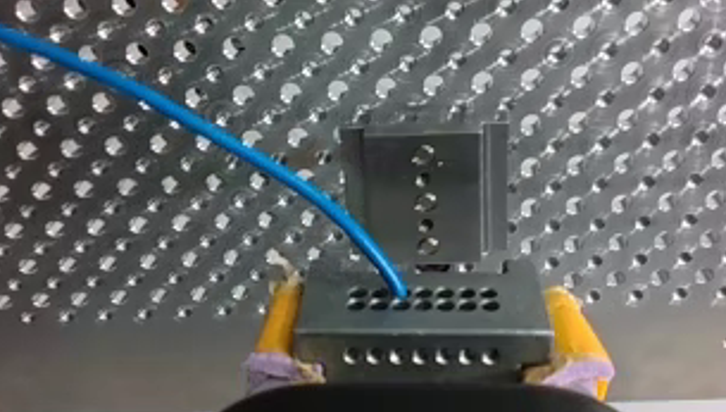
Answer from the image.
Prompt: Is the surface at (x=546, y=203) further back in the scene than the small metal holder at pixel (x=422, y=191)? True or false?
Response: True

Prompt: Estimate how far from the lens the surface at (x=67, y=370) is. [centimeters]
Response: 39.1 cm

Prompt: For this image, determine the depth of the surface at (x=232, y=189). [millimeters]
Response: 328 mm

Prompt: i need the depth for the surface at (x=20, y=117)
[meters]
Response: 0.321 m

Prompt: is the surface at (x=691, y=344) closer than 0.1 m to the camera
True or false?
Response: False

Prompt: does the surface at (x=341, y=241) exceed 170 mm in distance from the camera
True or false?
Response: True

